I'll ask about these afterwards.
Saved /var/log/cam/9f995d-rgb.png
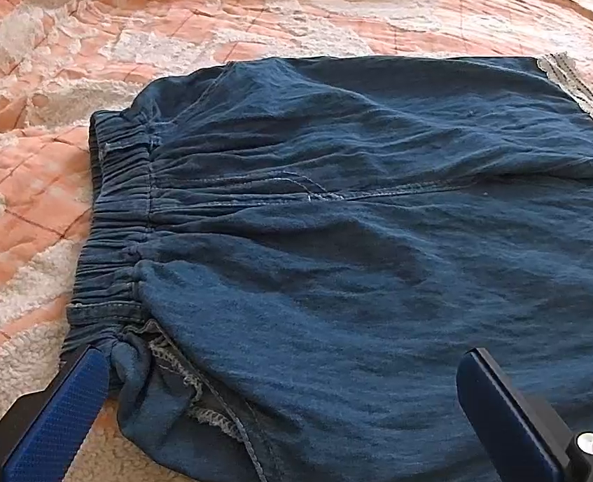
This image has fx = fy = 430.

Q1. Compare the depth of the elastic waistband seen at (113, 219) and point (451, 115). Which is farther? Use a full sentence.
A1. Of the elastic waistband seen at (113, 219) and point (451, 115), the more remote from the camera is point (451, 115).

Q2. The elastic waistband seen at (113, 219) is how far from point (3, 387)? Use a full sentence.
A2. A straight line from point (3, 387) to the elastic waistband seen at (113, 219) would be 10.8 centimetres long.

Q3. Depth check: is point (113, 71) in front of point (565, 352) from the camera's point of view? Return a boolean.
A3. False

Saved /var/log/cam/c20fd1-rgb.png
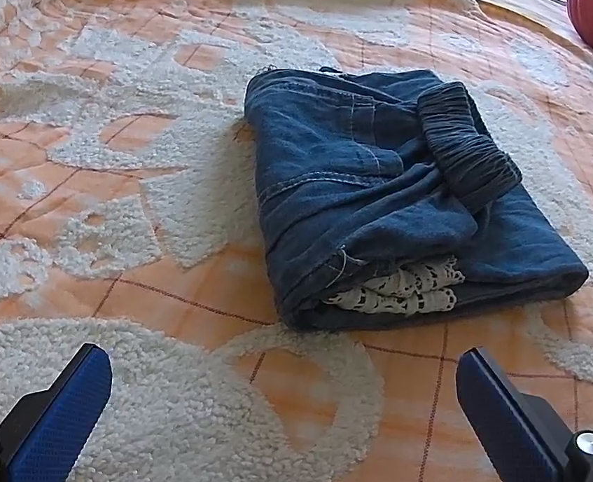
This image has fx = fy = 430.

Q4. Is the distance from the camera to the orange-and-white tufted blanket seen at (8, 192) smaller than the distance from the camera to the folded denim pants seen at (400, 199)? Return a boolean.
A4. False

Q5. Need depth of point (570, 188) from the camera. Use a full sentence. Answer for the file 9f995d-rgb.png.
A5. In camera coordinates, point (570, 188) has a depth of 26.4 centimetres.

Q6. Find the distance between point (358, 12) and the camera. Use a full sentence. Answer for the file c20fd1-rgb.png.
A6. Along the camera's viewing axis, point (358, 12) is 51.4 centimetres out.

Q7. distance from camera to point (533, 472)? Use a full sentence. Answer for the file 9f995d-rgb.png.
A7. The range from the camera to point (533, 472) is 6.6 centimetres.

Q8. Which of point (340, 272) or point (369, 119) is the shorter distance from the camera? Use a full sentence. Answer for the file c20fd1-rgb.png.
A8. From the camera's viewpoint, the closer of point (340, 272) and point (369, 119) is point (340, 272).

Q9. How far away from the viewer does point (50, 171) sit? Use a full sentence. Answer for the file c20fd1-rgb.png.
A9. Measured from the camera, point (50, 171) is 24.2 centimetres away.

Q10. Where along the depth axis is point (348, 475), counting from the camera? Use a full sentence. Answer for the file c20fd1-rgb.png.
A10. Relative to the camera, point (348, 475) sits at a depth of 14.9 centimetres.

